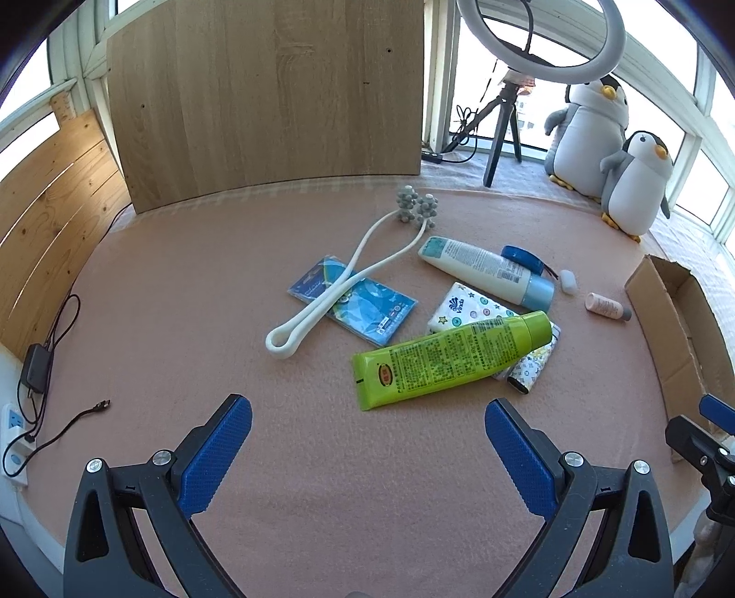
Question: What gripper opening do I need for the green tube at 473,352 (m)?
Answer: roughly 0.042 meters

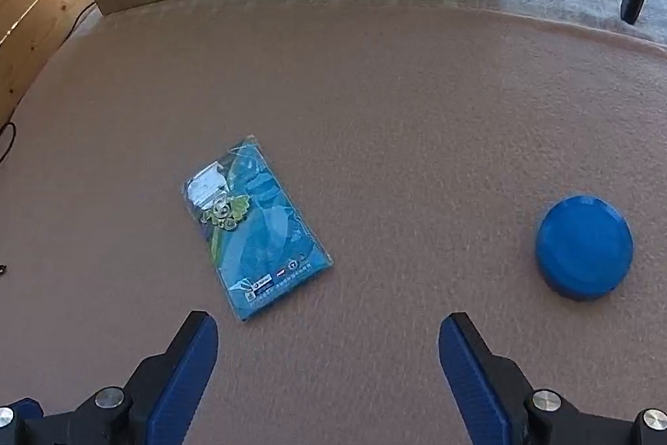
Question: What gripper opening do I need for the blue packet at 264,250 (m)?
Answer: roughly 0.057 meters

